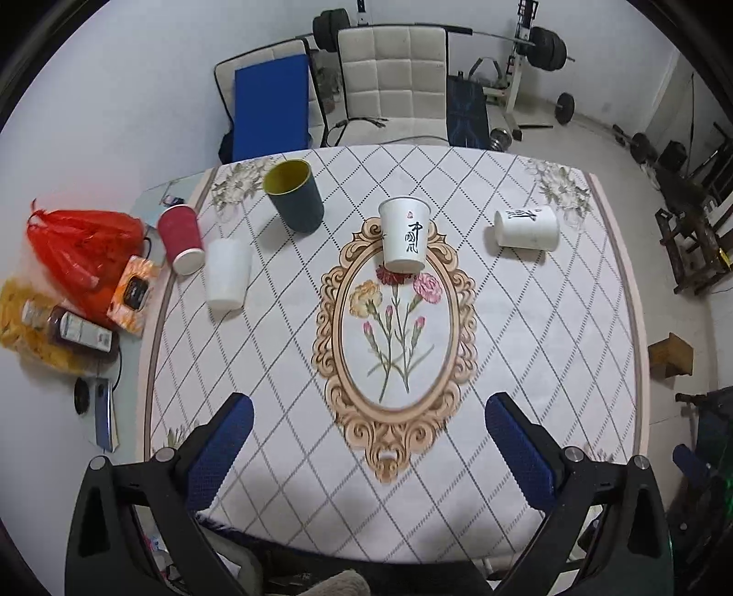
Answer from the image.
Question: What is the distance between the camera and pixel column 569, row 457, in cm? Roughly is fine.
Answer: Close to 6 cm.

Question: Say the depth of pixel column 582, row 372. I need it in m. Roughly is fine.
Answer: It's about 0.32 m away.

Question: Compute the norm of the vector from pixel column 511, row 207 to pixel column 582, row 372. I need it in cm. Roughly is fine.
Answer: I'd say 29 cm.

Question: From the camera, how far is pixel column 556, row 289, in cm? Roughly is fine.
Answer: Its depth is about 36 cm.

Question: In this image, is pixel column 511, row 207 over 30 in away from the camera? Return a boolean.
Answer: false

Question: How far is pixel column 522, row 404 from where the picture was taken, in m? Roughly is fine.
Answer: Roughly 0.32 m from the viewpoint.

